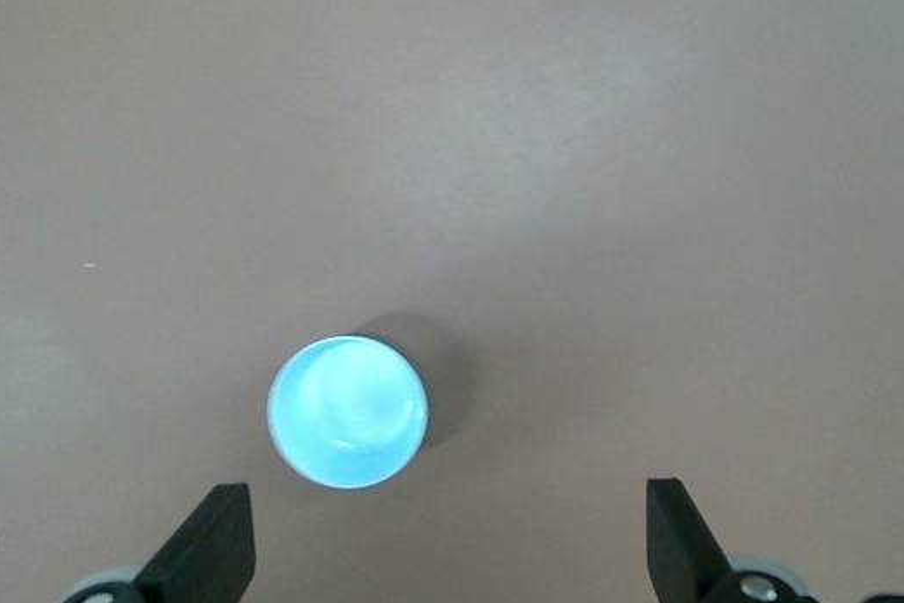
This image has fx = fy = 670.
1. Let's figure out how wide the blue bowl near [348, 402] is. Measure in centimeters. Roughly is fine. Return JSON.
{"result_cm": 12}
